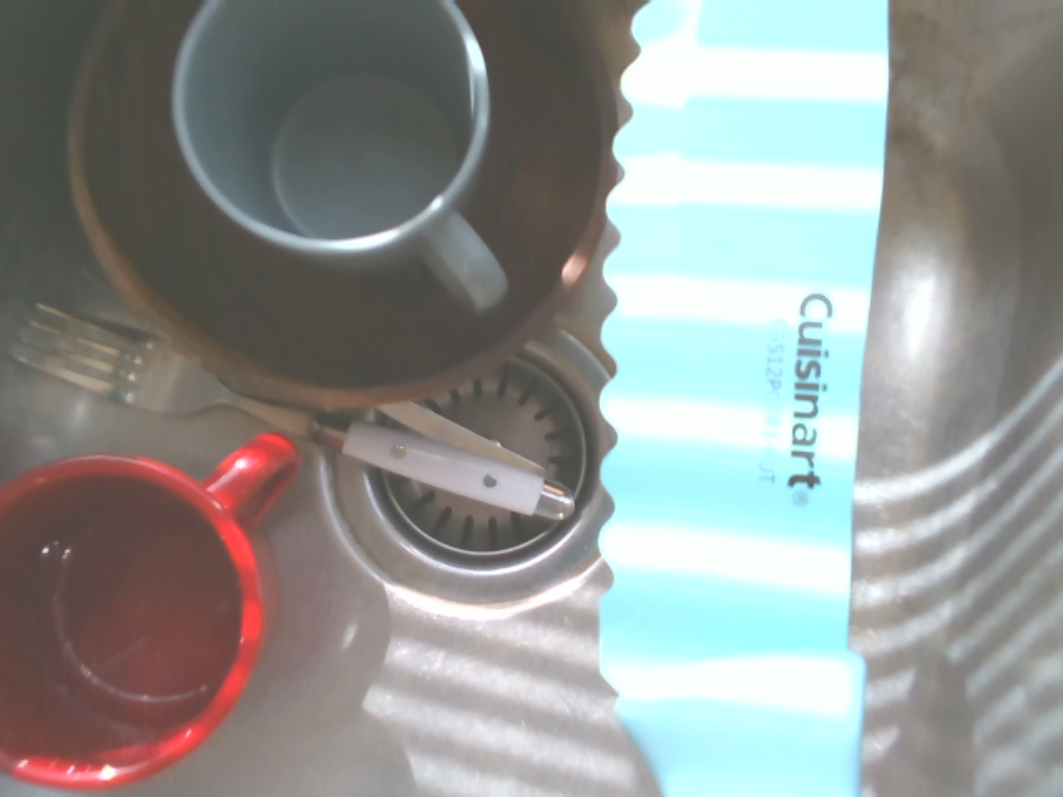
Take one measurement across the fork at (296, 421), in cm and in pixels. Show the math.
Physical span ~ 21.4 cm
Endpoints: (18, 329), (570, 513)
Apparent span = sqrt((570 - 18)**2 + (513 - 329)**2) = 582 px
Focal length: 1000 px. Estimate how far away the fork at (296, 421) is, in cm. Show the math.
Distance = focal length * physical span / apparent span = 1000 * 21.4 / 582 = 36.8 cm
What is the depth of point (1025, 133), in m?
0.370
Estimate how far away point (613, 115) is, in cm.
32.9
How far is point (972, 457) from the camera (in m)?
0.364
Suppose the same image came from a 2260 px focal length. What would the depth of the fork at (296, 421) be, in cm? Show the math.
Distance = focal length * physical span / apparent span = 2260 * 21.4 / 582 = 83.1 cm
